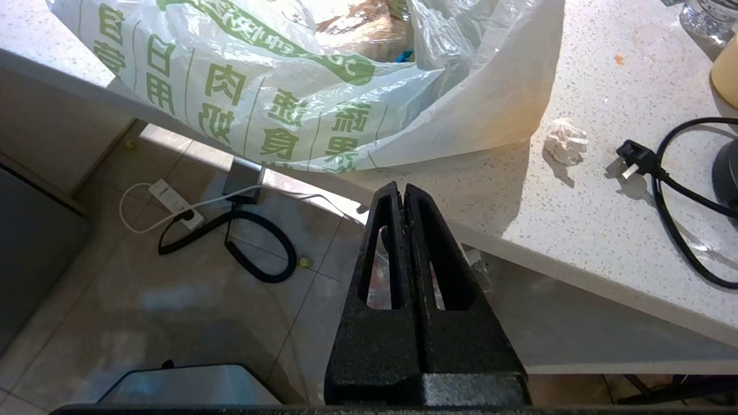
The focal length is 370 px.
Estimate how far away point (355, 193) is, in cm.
36.4
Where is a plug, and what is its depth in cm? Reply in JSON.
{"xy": [639, 157], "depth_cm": 35.4}
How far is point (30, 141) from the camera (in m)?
0.90
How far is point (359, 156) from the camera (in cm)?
27.0
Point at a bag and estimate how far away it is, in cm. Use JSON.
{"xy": [311, 108], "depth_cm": 26.9}
